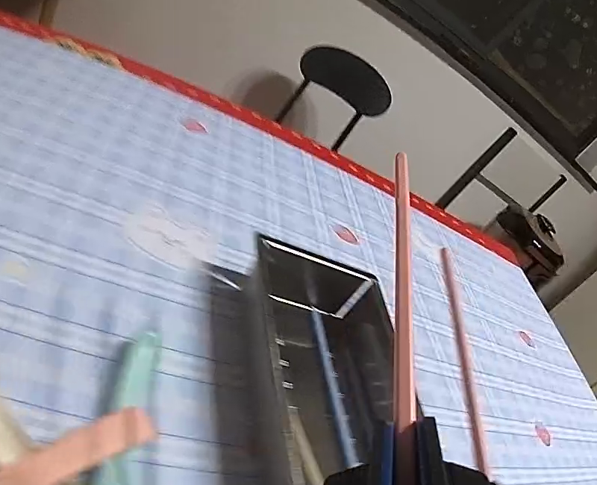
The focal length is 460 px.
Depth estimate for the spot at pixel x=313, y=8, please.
Roughly 1.104 metres.

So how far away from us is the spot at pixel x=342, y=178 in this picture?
Approximately 0.532 metres.

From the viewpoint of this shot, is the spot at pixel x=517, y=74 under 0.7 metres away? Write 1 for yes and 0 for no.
0

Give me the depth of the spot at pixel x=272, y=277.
It's 0.302 metres away.

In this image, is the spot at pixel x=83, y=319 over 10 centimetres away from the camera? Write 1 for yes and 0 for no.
1

